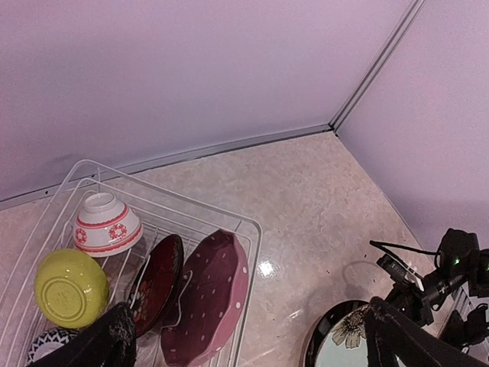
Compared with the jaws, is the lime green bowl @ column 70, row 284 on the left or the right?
Left.

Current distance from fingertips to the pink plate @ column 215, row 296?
7.8 inches.

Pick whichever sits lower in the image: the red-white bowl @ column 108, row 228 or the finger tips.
The finger tips.

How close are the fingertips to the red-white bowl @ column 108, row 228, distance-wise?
11.6 inches.

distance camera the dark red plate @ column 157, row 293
12.5 inches.

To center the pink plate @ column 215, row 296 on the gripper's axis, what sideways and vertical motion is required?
1.3 inches left and 5.6 inches down.

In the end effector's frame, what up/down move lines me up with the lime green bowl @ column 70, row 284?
5.4 inches down.

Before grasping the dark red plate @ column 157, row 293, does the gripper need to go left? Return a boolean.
True

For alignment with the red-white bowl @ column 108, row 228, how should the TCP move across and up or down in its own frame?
7.2 inches left and 4.3 inches down.

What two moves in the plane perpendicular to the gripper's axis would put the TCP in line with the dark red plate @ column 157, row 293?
4.5 inches left and 7.1 inches down.

